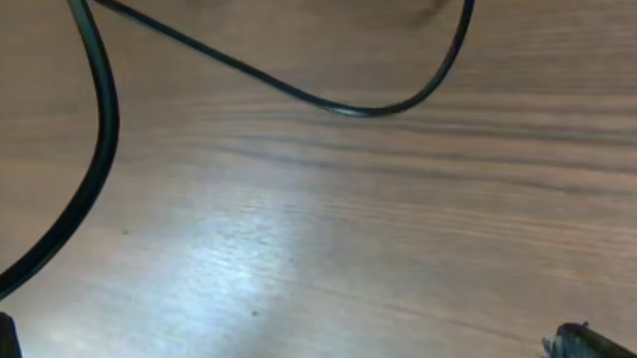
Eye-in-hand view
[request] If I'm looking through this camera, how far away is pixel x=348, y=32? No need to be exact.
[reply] approx. 24 centimetres
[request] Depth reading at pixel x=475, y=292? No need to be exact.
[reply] approx. 24 centimetres
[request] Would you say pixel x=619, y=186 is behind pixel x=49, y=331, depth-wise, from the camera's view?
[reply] no
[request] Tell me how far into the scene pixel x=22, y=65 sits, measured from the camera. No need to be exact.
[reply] approx. 39 centimetres
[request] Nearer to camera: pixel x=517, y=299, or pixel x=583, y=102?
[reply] pixel x=583, y=102
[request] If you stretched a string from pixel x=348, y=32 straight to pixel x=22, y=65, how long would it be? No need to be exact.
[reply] approx. 28 centimetres
